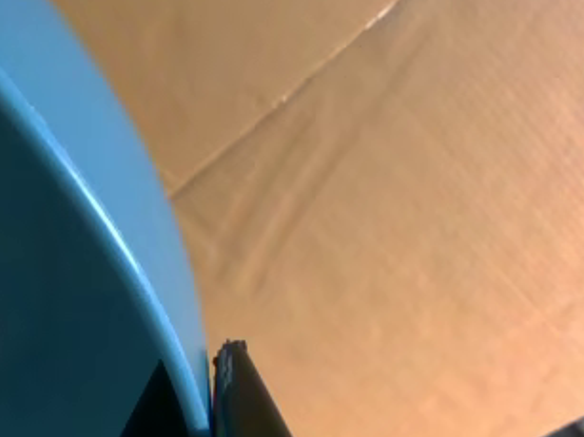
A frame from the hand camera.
- nearer item, the spot at (x=436, y=99) vs the spot at (x=309, y=363): The spot at (x=436, y=99)
- nearer item, the spot at (x=527, y=337) vs the spot at (x=506, y=78): The spot at (x=506, y=78)
- the spot at (x=442, y=297) camera distance: 21.2 inches
- Euclidean the spot at (x=506, y=78)–the spot at (x=427, y=173): 3.4 inches
- the spot at (x=427, y=173) camera distance: 18.8 inches
- distance the spot at (x=436, y=99) to the spot at (x=309, y=363): 10.2 inches
- camera depth of the spot at (x=499, y=223): 19.8 inches
- Euclidean the spot at (x=499, y=223)–the spot at (x=442, y=297): 3.1 inches
